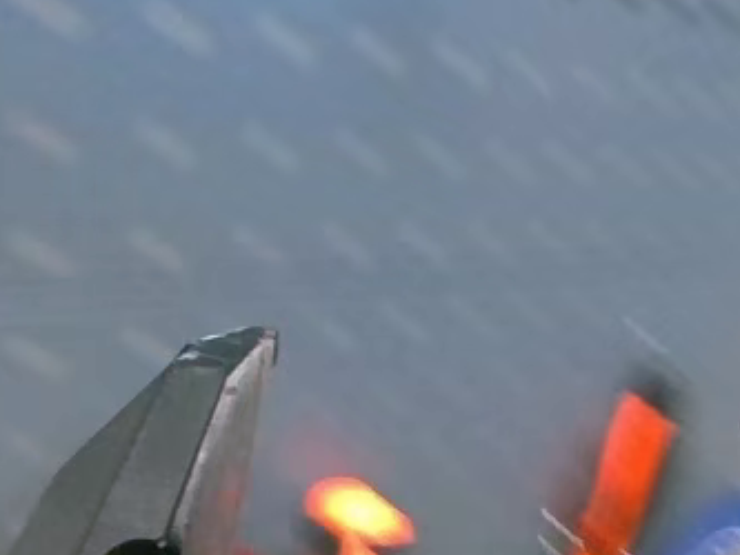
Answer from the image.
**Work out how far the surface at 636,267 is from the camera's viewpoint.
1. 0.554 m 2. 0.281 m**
2. 0.281 m

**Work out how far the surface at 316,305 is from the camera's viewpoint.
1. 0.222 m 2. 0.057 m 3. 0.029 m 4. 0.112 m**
1. 0.222 m

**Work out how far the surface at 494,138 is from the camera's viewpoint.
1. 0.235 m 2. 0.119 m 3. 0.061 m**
1. 0.235 m

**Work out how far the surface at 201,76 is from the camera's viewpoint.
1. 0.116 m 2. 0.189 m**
2. 0.189 m

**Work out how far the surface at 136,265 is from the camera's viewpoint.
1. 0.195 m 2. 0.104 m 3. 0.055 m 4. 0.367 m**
1. 0.195 m

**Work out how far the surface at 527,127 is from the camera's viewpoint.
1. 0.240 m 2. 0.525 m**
1. 0.240 m

